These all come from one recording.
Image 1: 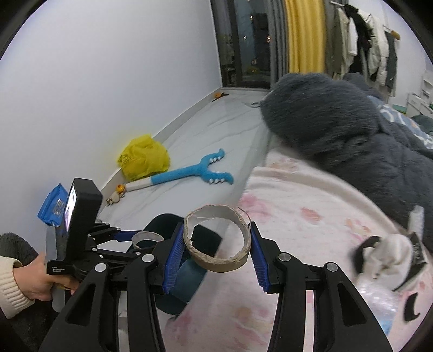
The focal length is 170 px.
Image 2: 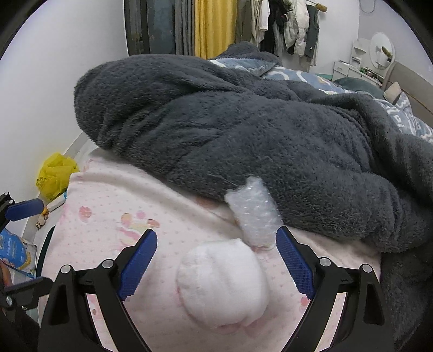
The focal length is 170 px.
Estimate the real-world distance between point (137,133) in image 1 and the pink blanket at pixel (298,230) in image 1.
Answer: Close to 44.7 in.
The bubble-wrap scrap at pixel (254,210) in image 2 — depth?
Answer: I'd estimate 5.2 in.
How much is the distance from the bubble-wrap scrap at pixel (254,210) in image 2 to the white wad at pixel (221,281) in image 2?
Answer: It comes to 2.4 in.
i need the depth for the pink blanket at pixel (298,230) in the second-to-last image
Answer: Its depth is about 7.0 in.
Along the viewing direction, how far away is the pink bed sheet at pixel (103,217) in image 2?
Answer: About 6.5 in from the camera.
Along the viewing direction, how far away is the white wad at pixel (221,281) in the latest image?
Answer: I'd estimate 4.1 in.
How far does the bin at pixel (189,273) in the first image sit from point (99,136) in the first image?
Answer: Close to 33.7 in.
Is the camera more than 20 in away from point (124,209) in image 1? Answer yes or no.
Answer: yes
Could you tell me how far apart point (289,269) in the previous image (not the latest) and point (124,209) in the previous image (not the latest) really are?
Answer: Just about 37.2 in.
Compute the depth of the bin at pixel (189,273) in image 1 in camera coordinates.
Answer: 21.5 in from the camera.
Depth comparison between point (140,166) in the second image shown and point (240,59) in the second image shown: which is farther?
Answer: The more distant is point (240,59) in the second image shown.
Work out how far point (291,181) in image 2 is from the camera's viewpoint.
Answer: 5.4 in from the camera.
